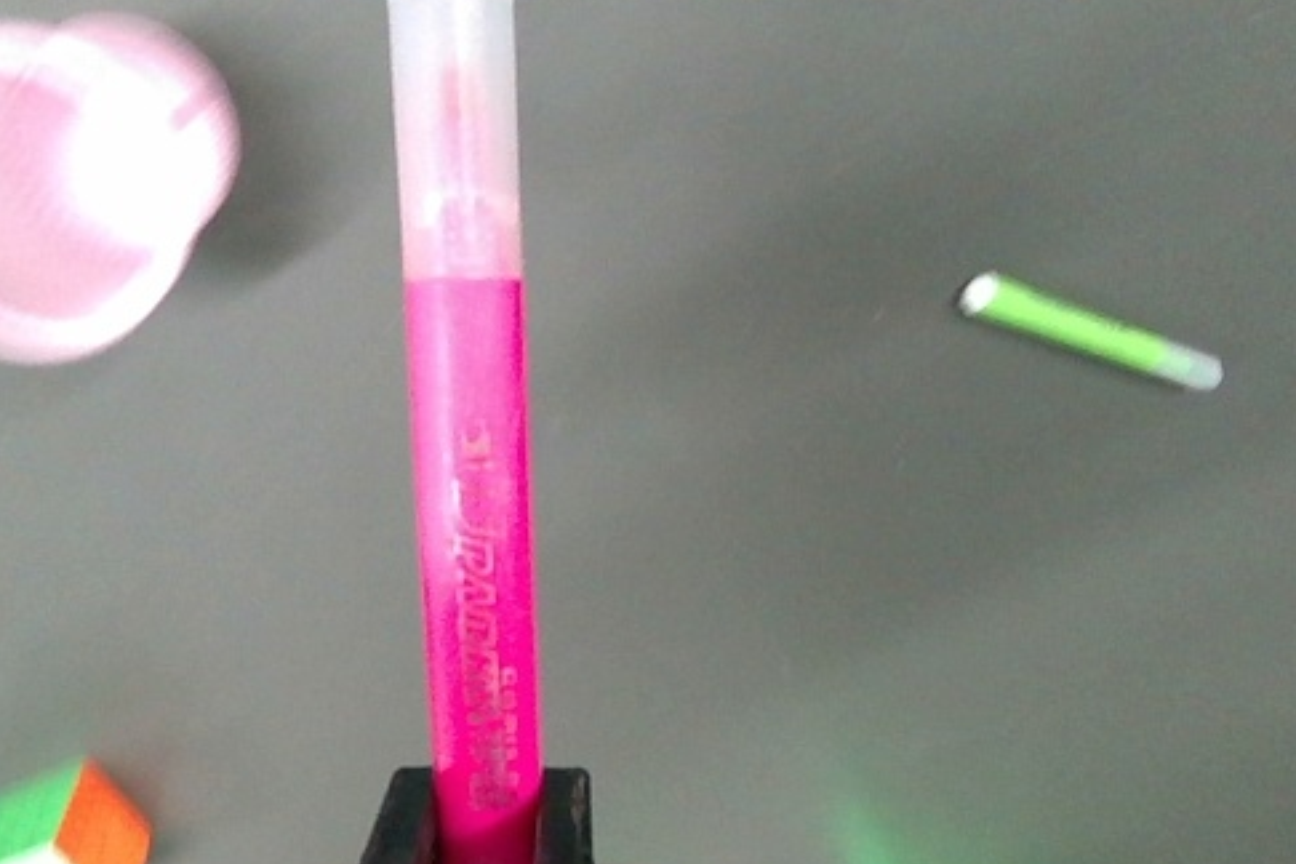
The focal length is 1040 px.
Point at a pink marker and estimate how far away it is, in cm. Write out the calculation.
Position in the image: (452, 30)
Edges: (418, 467), (527, 463)
Size in pixels = sqrt((527 - 418)**2 + (467 - 463)**2) = 109 px
True size ~ 1.4 cm
Depth = focal length * true size / size in pixels = 1040 * 1.4 / 109 = 13.4 cm
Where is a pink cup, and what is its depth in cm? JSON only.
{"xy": [36, 172], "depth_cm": 38.3}
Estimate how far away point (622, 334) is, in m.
0.44
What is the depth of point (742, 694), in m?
0.54
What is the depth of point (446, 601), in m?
0.14
